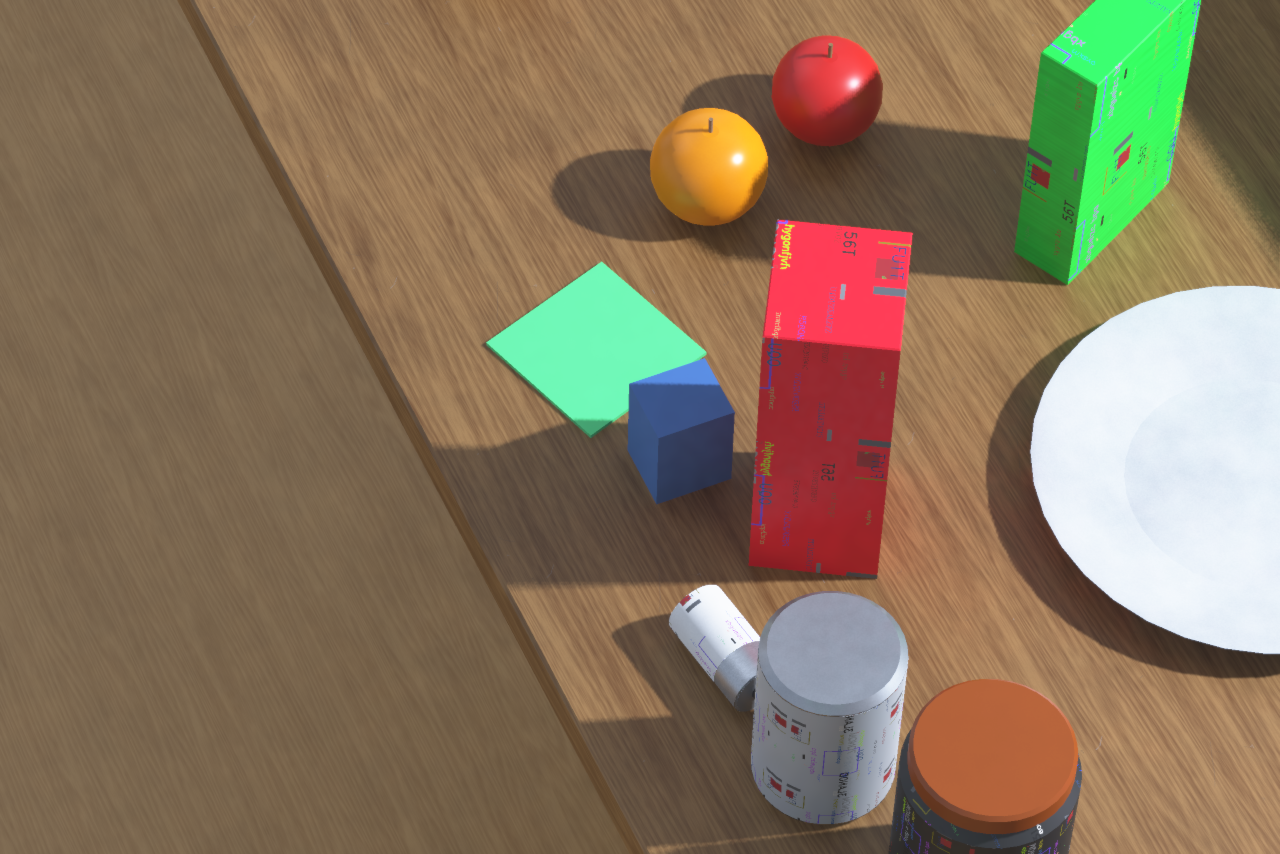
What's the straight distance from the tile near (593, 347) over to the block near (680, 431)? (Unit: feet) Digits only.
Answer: 0.4
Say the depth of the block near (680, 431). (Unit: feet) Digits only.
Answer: 7.3
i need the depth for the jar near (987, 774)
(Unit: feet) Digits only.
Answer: 6.6
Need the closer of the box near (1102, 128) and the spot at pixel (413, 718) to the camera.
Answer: box near (1102, 128)
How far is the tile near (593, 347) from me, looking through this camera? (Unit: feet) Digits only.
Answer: 7.7
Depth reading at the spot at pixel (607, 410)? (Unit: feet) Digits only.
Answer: 7.6
